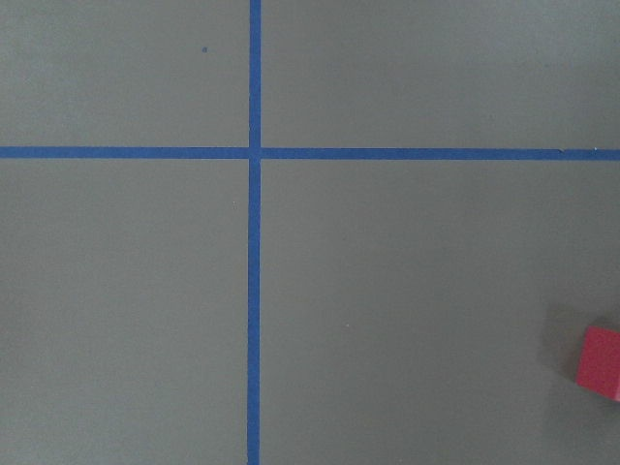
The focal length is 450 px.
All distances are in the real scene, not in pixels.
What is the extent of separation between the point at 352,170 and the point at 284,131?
0.068 metres

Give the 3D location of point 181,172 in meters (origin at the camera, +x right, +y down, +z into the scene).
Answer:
(-0.110, -0.053, 0.385)

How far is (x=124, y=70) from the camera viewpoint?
0.388 meters

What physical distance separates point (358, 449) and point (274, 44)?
1.162 ft

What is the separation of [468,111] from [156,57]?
0.275 m

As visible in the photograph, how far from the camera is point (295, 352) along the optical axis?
0.380 meters

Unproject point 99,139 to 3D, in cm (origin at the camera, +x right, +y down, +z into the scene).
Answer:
(-18.1, -8.2, 38.6)

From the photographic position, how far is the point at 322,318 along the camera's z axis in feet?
1.253

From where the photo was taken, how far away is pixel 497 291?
1.265 ft

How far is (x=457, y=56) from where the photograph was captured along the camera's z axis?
395 millimetres

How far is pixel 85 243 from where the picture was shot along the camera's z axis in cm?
38.1

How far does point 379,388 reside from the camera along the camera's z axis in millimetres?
380

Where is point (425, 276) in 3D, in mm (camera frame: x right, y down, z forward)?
(99, 36, 385)

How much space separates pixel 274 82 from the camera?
1.280ft

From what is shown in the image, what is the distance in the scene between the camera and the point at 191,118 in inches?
15.26

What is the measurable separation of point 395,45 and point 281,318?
0.258m

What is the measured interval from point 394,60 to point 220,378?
1.023 feet

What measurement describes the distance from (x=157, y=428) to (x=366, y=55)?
0.365 metres
